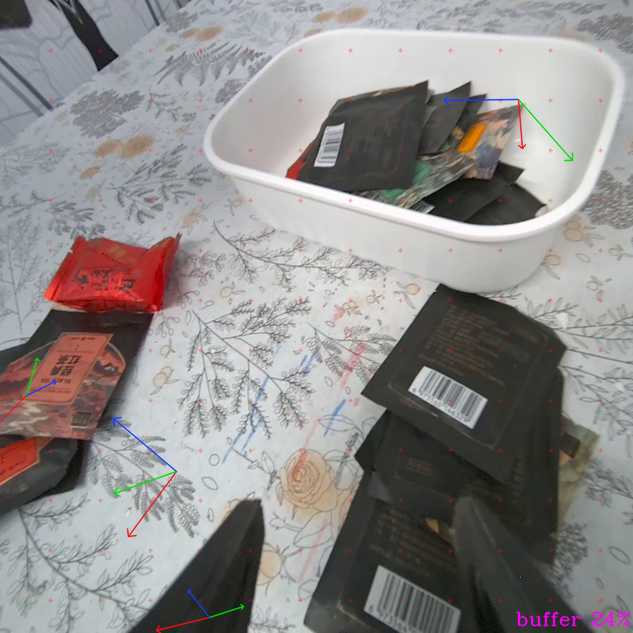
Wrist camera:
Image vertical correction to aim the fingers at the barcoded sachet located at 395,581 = Down
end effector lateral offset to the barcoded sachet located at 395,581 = Right by 0.6 inches
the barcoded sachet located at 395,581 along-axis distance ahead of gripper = 0.9 inches
